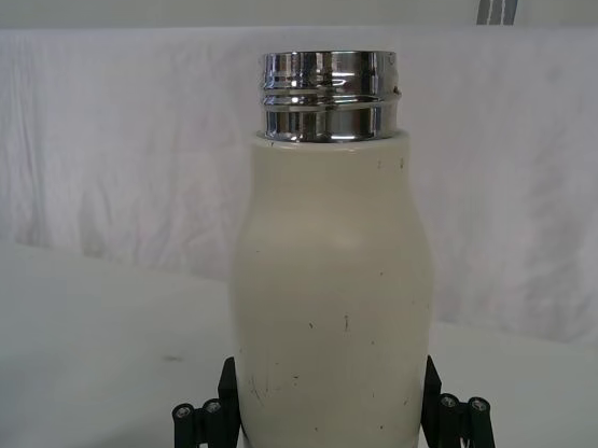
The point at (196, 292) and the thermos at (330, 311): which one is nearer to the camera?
thermos at (330, 311)
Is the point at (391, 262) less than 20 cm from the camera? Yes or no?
Yes.
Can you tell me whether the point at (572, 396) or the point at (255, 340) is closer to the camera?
point at (255, 340)
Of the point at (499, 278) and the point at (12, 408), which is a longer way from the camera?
point at (499, 278)
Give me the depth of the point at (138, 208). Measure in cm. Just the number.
63.5
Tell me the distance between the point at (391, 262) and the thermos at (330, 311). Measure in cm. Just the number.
2.2
